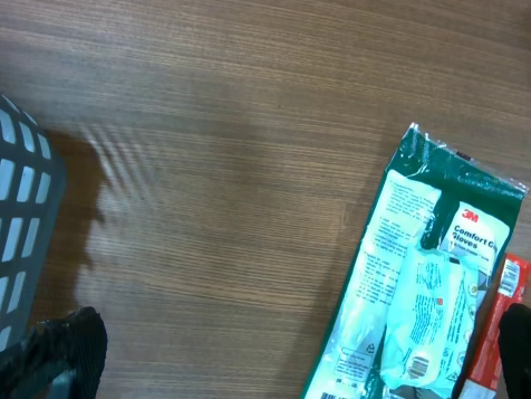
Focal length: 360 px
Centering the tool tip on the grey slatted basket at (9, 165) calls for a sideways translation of 17.1 cm left.
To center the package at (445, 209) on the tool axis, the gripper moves 12.2 cm right and 8.0 cm down.
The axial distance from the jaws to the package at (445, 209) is 21.7 cm.
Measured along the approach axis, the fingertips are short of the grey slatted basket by 12.0 cm.
